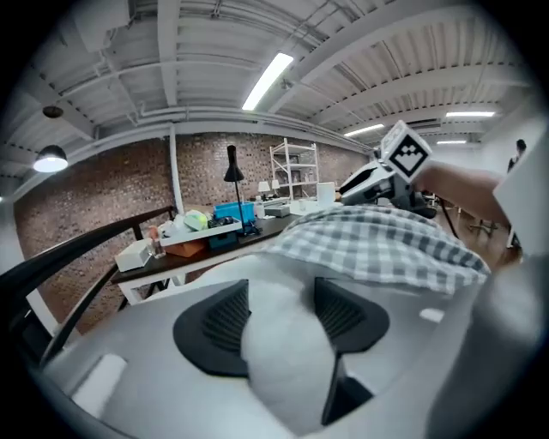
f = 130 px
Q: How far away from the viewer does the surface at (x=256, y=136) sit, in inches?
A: Estimated at 109.7 inches.
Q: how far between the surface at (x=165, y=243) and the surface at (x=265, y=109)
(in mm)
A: About 3080 millimeters, straight-line.
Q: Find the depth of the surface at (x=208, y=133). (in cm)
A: Looks like 222.8 centimeters.
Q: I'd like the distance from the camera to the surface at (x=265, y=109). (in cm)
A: The camera is 232.8 centimeters from the surface at (x=265, y=109).
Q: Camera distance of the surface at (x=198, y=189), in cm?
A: Its depth is about 231.4 centimeters.
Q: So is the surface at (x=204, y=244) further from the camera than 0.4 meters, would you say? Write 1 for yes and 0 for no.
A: 1
